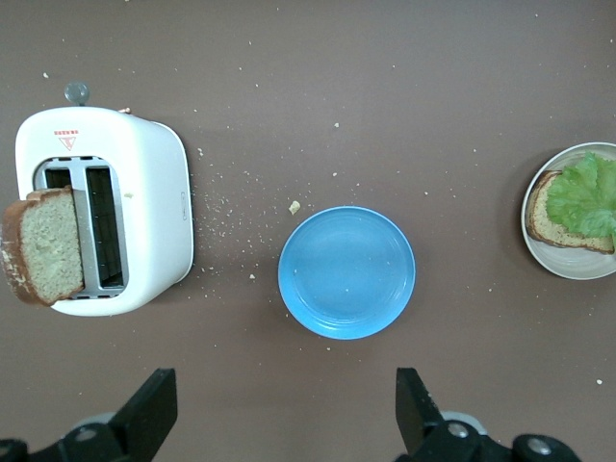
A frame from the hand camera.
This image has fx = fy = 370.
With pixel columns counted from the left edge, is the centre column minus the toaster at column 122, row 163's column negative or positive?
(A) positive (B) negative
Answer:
(A)
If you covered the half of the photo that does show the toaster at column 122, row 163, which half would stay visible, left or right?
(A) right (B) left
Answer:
(A)
